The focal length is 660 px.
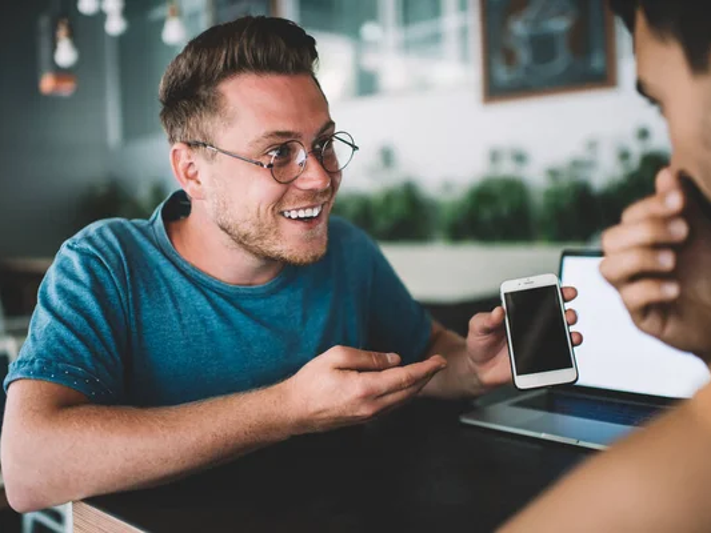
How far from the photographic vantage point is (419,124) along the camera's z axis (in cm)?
489

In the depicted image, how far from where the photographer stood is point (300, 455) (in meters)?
1.08

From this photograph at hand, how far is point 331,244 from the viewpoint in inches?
64.5

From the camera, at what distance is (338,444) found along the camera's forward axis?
3.71ft

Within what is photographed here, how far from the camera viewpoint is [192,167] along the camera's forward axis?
1463 millimetres

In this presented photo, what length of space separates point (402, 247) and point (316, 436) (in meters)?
3.52

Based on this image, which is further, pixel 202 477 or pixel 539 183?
pixel 539 183

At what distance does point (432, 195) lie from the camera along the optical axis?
4734 mm

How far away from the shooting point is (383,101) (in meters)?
5.13

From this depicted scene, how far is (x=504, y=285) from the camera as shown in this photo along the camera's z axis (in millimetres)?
1176

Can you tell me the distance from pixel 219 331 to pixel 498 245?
119 inches

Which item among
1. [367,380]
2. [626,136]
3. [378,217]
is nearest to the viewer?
[367,380]

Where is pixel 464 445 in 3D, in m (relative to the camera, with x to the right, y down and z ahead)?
(0.18, 0.30, 1.11)

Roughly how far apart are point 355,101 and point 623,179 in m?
2.38

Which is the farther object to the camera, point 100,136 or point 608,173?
point 100,136

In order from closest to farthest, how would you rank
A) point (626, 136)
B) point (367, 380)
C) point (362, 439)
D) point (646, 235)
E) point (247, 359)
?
point (646, 235), point (367, 380), point (362, 439), point (247, 359), point (626, 136)

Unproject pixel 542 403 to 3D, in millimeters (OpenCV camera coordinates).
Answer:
(378, 277, 1332)

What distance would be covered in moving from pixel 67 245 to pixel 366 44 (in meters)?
4.32

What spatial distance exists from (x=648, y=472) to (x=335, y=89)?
208 inches

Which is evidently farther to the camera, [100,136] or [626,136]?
[100,136]

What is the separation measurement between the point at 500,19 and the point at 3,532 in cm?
390

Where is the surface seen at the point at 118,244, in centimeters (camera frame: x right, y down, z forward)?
(-47, -4, 131)

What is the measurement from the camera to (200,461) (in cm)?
98
